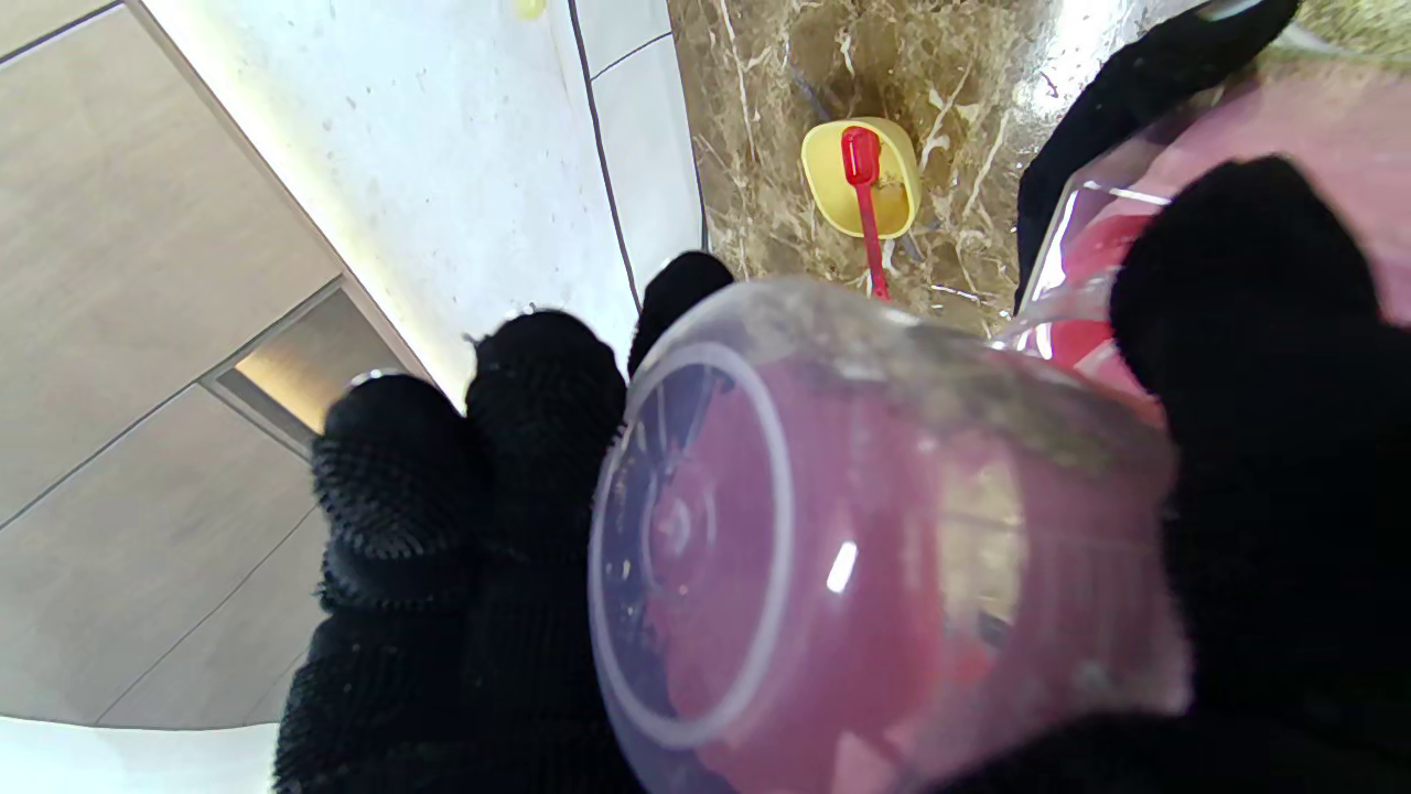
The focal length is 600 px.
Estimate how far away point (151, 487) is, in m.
0.522
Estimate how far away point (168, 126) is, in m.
0.412
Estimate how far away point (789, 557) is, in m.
0.065
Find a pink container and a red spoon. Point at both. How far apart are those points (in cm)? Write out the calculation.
Pink container: pixel (879, 586), depth ~ 6.1 cm
Red spoon: pixel (860, 139), depth ~ 43.4 cm
Gap across the image ~ 23.0 cm
Depth gap = 43.4 - 6.1 = 37.3 cm
Distance = sqrt(gap across the image**2 + depth gap**2) = sqrt(23.0**2 + 37.3**2) = 43.8 cm
